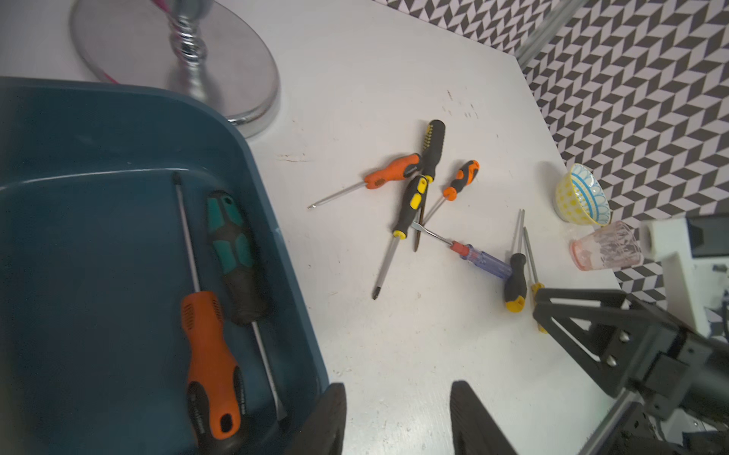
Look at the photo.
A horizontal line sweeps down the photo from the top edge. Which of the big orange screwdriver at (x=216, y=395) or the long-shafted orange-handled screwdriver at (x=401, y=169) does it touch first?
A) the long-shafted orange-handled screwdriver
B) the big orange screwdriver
A) the long-shafted orange-handled screwdriver
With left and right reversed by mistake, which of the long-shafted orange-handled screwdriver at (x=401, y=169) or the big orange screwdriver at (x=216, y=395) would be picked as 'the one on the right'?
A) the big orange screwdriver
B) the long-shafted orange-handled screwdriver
A) the big orange screwdriver
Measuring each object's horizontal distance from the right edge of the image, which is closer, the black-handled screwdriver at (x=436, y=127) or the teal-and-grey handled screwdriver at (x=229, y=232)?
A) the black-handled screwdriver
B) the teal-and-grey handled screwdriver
A) the black-handled screwdriver
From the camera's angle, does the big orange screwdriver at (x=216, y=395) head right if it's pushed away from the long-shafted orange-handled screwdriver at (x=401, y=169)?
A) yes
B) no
B) no
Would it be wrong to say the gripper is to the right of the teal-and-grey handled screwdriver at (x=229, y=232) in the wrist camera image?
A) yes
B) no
B) no
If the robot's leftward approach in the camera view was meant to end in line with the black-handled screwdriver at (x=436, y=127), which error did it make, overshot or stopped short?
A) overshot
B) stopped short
A) overshot
